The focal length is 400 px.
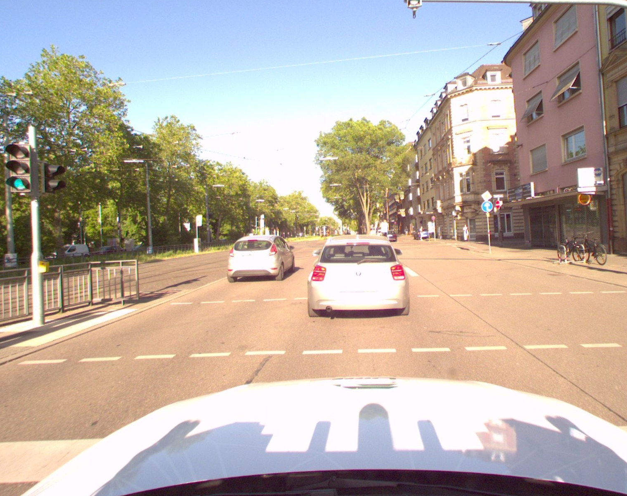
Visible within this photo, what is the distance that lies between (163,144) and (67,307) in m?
42.2

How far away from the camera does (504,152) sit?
126 ft

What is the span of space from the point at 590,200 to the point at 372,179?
152 ft

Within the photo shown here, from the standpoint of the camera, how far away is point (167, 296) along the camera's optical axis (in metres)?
10.3

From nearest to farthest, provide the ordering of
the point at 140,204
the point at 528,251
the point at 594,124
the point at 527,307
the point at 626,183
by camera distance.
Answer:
the point at 527,307, the point at 626,183, the point at 594,124, the point at 528,251, the point at 140,204

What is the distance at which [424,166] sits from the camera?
60.4 meters

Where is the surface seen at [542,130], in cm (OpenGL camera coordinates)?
(1347, 679, -2187)

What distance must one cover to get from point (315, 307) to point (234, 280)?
7.12 metres

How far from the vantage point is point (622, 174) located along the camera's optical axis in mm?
15541

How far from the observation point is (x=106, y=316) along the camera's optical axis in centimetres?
825

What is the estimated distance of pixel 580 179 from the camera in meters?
16.3

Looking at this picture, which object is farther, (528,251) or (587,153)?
(528,251)

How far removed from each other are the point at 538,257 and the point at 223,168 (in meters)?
68.4

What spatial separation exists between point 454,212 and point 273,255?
33.6 meters

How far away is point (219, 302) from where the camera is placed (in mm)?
9210

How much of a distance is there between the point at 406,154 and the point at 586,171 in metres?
42.3

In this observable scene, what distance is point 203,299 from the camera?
9.91 meters

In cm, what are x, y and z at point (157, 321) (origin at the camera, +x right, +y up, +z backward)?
(-270, -125, -754)

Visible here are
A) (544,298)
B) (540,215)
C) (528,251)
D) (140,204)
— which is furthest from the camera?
(140,204)

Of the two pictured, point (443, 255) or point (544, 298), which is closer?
point (544, 298)

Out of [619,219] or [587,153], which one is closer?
[619,219]

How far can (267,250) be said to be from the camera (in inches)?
476

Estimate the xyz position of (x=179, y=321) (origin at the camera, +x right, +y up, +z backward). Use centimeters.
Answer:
(-227, -123, -739)
